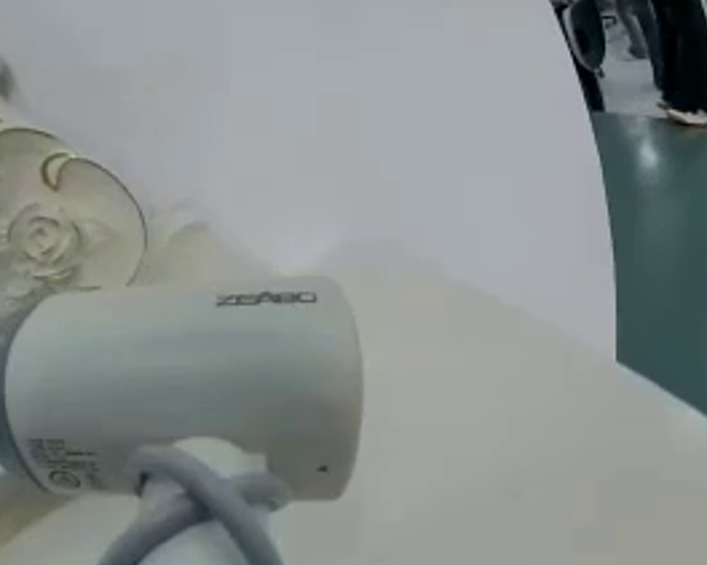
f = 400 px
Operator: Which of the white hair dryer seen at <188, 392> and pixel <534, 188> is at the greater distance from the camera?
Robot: pixel <534, 188>
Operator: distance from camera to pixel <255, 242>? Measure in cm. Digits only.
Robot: 36.6
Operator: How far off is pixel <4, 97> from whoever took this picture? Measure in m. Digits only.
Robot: 0.234
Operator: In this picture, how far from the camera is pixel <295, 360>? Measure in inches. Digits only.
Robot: 4.1
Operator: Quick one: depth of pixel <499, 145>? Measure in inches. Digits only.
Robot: 19.5
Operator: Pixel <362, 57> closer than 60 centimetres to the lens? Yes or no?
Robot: Yes
